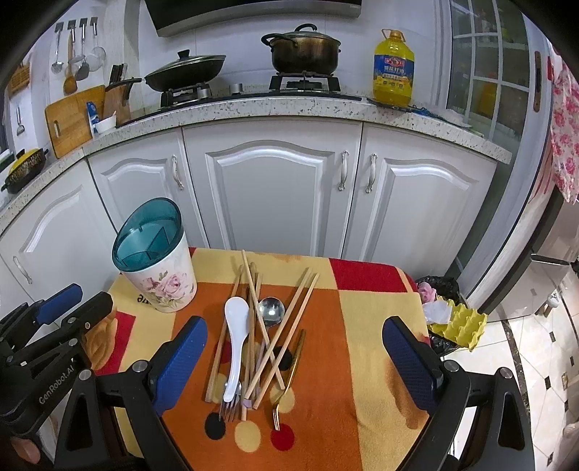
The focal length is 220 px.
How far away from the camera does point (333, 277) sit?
0.38 meters

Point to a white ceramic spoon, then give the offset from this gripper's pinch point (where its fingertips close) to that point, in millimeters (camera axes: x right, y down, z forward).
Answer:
(235, 337), offset (-74, 68, 142)

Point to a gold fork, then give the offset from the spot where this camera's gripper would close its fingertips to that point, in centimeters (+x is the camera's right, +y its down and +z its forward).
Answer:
[288, 384], offset (-0.6, 12.1, 11.5)

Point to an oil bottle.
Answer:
[393, 69]

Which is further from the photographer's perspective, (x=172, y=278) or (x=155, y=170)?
(x=155, y=170)

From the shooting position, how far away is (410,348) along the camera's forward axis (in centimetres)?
7.9

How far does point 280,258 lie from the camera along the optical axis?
40.6cm

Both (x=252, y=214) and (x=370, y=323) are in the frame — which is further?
(x=252, y=214)

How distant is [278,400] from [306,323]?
118 millimetres

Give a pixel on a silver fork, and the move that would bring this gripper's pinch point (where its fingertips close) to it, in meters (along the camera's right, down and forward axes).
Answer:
(231, 405), offset (-0.075, 0.145, 0.093)

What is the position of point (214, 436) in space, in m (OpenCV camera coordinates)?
(-0.092, 0.214, 0.190)

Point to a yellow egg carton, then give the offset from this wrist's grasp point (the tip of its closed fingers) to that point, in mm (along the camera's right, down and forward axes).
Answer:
(463, 322), offset (539, 171, 397)

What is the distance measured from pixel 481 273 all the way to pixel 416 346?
762 millimetres

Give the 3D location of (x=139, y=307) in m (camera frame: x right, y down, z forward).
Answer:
(-0.269, 0.088, 0.322)

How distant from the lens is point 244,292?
0.34m

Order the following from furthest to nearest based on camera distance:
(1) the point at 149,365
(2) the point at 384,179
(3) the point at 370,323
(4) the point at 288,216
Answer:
1. (4) the point at 288,216
2. (2) the point at 384,179
3. (3) the point at 370,323
4. (1) the point at 149,365

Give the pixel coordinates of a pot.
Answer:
(304, 51)

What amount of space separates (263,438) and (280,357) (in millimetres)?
110

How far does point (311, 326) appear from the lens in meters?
0.31

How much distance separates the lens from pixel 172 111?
406 millimetres

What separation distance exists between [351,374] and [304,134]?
1.581ft

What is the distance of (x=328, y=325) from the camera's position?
310 mm

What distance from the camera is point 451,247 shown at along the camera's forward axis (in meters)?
0.65
